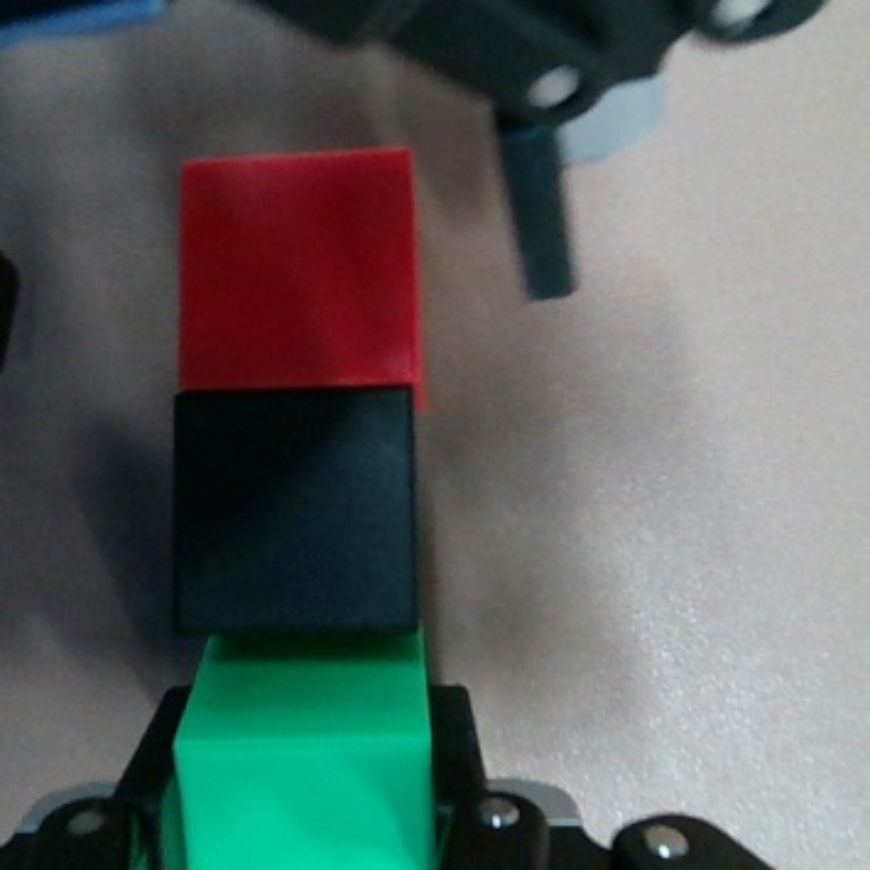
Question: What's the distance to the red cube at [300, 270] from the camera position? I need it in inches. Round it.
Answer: about 5 in

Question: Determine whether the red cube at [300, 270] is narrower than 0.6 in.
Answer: no

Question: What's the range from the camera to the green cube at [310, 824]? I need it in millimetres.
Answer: about 122 mm

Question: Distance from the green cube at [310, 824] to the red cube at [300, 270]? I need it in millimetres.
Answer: about 74 mm

